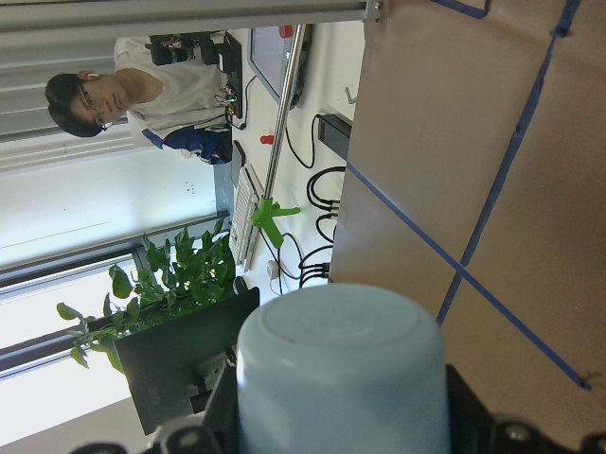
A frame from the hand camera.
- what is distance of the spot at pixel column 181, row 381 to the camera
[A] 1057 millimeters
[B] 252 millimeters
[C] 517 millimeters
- A
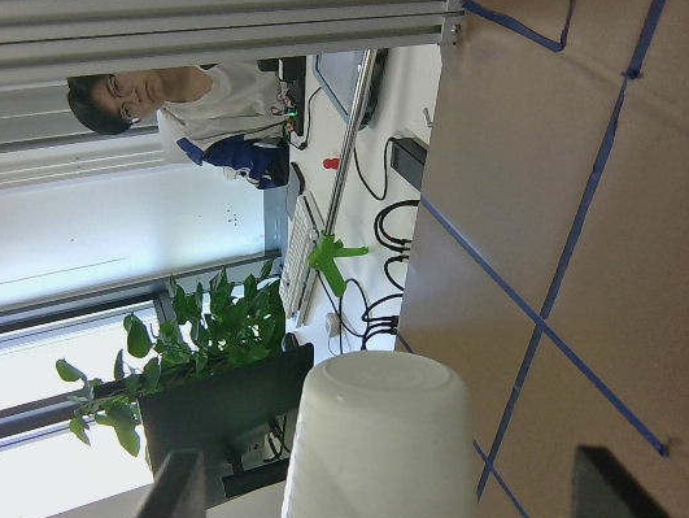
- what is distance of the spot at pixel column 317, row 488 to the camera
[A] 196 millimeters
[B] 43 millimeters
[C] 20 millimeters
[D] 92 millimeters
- A
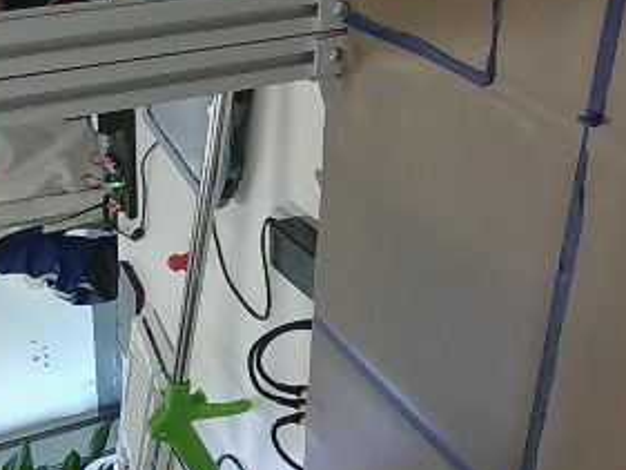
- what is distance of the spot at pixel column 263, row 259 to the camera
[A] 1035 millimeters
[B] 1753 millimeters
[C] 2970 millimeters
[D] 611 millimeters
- A
